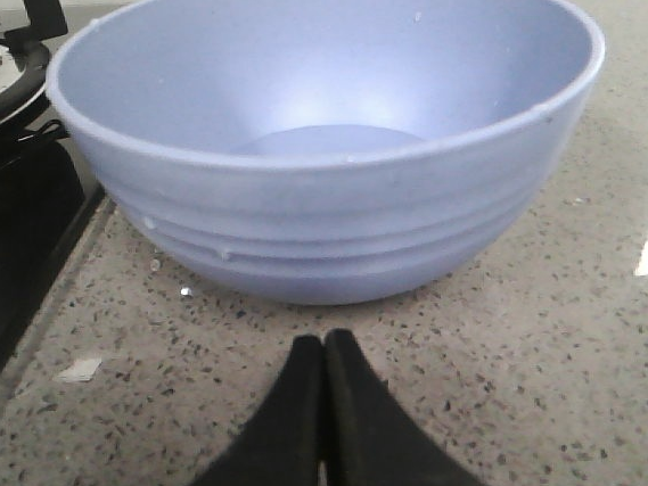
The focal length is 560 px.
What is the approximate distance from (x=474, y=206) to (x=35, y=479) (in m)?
0.121

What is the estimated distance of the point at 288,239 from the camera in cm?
11.7

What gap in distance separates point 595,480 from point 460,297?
0.204ft

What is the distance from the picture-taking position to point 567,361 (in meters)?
0.156

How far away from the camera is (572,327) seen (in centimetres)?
16.5

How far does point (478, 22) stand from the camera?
19.6 cm

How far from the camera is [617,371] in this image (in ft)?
0.500

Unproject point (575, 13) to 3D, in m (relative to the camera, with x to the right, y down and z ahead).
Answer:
(0.072, -0.065, 0.157)

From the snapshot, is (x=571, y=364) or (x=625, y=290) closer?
(x=571, y=364)

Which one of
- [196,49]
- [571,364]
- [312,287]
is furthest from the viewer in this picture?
[196,49]

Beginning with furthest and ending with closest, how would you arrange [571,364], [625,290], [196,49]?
[196,49], [625,290], [571,364]

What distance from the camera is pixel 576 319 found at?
0.167 metres

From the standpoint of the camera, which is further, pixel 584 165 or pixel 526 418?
pixel 584 165

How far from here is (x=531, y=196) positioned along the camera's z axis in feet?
0.447

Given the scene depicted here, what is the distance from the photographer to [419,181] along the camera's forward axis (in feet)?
0.345

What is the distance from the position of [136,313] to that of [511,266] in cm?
12.3

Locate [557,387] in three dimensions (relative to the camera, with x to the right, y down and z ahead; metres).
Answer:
(0.062, 0.038, 0.150)

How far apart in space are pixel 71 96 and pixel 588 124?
0.220 metres

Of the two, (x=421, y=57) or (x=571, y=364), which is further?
(x=421, y=57)

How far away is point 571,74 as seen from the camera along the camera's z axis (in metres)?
0.149

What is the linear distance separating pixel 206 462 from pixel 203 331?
1.67 inches

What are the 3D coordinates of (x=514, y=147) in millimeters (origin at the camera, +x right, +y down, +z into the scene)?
(38, -19, 110)

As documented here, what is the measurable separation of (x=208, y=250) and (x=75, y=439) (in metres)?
0.062
